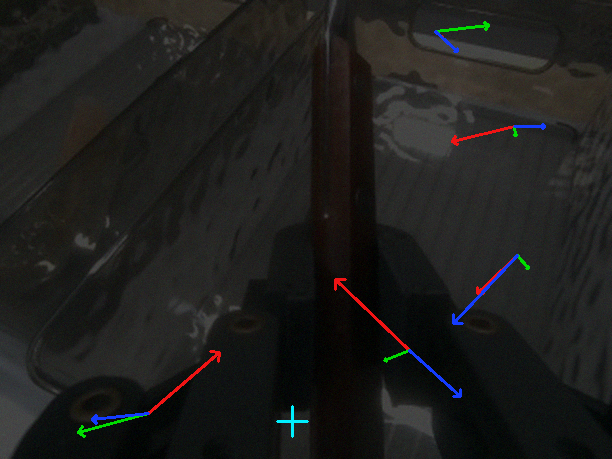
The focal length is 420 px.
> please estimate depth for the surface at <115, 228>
18.7 centimetres
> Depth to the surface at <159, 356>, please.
17.2 centimetres
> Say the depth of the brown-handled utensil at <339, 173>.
8.1 centimetres
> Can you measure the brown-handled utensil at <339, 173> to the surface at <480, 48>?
22.0 centimetres
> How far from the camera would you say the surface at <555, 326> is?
18.1 centimetres
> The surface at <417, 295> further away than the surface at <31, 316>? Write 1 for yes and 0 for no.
0
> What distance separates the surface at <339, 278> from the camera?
7.5 centimetres
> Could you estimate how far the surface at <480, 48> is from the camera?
25.0 centimetres
